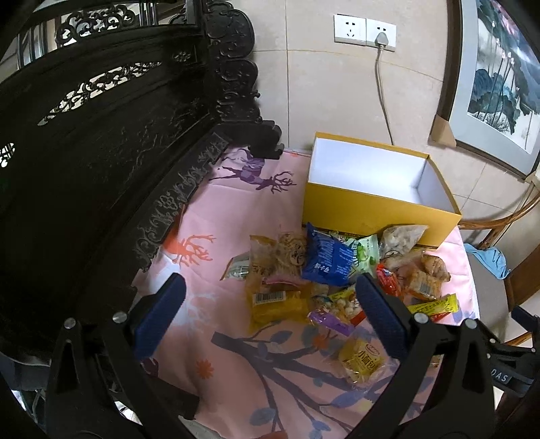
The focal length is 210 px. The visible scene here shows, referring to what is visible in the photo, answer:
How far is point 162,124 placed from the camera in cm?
35.6

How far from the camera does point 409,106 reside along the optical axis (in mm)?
442

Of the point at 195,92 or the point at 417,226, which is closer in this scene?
the point at 417,226

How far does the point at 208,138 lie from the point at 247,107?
13.7cm

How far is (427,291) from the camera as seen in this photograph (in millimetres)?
270

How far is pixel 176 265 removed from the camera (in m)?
0.363

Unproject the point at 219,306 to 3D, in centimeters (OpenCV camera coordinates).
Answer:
(-8.2, 15.3, 31.6)

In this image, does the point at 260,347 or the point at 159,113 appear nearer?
the point at 260,347

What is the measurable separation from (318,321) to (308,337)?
0.047 m

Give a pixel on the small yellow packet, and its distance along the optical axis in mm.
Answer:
[361, 359], 209 mm

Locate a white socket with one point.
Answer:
(360,32)

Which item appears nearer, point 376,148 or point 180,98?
point 180,98

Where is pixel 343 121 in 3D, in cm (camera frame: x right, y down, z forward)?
(22.5, -28.3, 55.0)

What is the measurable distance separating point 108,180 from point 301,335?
1.273 feet

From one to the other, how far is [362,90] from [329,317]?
56.2 centimetres

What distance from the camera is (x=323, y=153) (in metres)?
0.517

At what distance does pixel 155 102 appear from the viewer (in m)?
0.317

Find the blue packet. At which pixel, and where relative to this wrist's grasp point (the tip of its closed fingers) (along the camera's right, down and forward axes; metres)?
[325, 258], offset (0.081, 0.027, 0.154)

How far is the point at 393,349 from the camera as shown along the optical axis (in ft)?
0.202

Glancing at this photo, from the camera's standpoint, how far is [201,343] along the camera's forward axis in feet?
0.878
